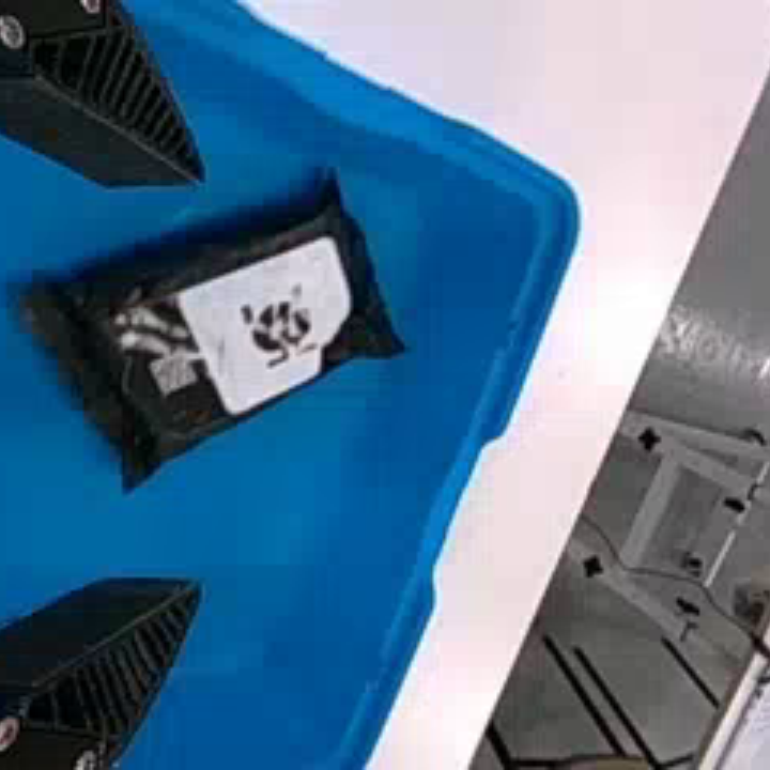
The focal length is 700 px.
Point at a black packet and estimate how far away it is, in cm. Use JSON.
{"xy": [187, 332], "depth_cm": 26.8}
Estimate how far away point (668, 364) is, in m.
1.868
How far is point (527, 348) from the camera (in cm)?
31.4
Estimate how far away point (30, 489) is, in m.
0.282
